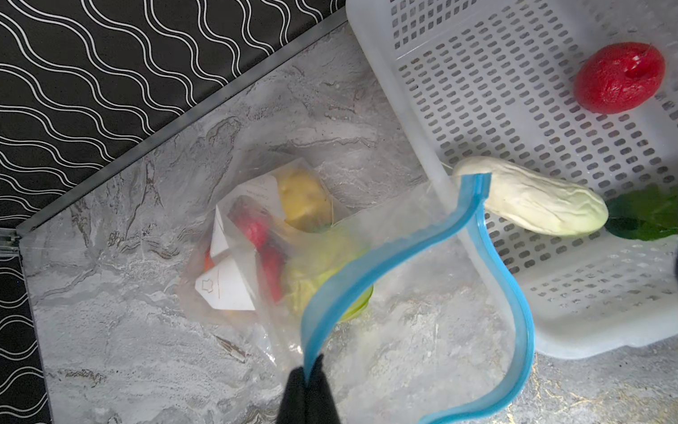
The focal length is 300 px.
How much distance lies between the yellow potato at 303,194 and the white long vegetable at 540,202, point to point?
8.7 inches.
Estimate depth: the white long vegetable at 540,202.
11.3 inches.
what is distance of the white perforated basket at 424,151 to the camera
10.1 inches.
Give me the depth of the green leaf at 646,216.
11.7 inches.
Okay, the spot at 650,193 versus the spot at 108,248: which one's closer to the camera?
The spot at 650,193.
The green leaf at 646,216 and the white perforated basket at 424,151: distance?
8.5 inches.
Which is nearer in depth, the spot at 314,24 or the spot at 210,339?
The spot at 210,339.
